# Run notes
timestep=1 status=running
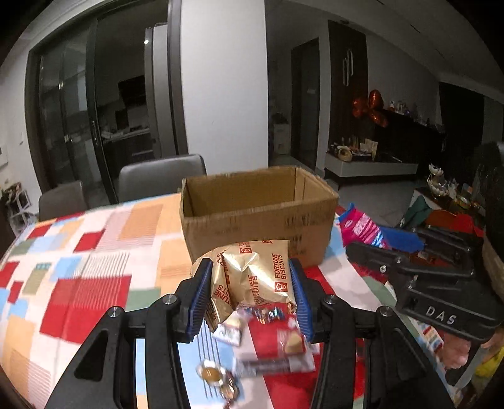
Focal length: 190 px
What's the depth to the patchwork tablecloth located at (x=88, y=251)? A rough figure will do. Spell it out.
thirty-nine centimetres
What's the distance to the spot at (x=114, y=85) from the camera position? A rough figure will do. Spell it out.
two hundred twenty-two centimetres
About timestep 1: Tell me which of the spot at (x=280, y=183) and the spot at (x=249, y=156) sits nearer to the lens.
the spot at (x=280, y=183)
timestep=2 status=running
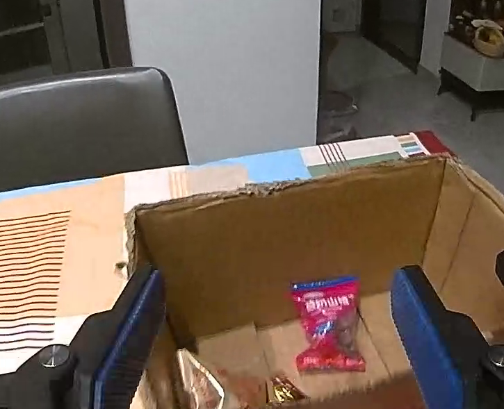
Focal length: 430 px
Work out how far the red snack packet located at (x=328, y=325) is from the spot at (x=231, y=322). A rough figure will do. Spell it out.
eight centimetres
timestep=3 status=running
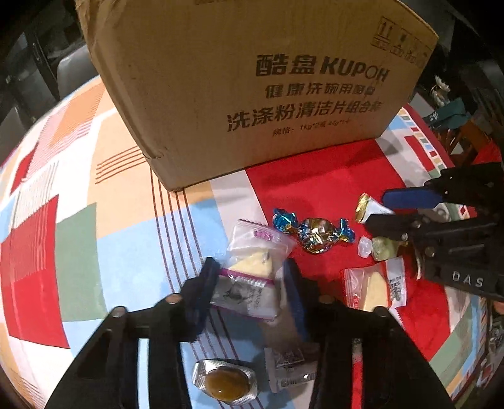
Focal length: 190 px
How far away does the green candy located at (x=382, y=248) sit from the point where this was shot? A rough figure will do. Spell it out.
twelve centimetres
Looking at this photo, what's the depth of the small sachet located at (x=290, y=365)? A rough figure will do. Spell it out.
nine centimetres
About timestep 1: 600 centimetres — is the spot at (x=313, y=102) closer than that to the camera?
yep
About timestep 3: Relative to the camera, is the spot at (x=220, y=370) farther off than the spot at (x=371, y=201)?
nope
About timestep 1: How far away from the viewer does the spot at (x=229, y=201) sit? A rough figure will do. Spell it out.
thirty-nine centimetres
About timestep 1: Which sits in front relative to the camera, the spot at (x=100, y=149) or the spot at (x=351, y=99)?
the spot at (x=100, y=149)
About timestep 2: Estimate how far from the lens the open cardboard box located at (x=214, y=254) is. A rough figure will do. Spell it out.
twenty-nine centimetres
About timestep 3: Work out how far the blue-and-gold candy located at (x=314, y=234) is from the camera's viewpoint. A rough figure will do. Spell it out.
twelve centimetres
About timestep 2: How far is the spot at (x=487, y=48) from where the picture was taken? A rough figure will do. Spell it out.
one hundred eighty-four centimetres
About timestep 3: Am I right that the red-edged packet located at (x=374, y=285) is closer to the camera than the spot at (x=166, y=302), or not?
nope
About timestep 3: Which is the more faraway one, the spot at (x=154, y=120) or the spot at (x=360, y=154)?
the spot at (x=360, y=154)
